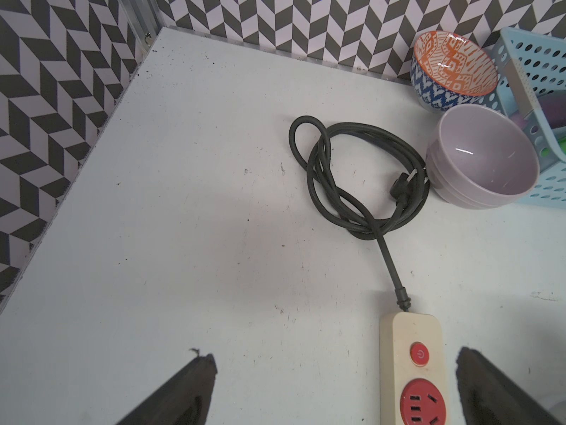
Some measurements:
3D distance between the spot at (151, 402) and the spot at (495, 272): 33.0 centimeters
the spot at (366, 214) camera depth: 24.9 centimeters
Euclidean distance the spot at (41, 277) to the spot at (392, 327): 31.2 centimeters
the spot at (225, 356) depth (from camera): 20.6 centimeters
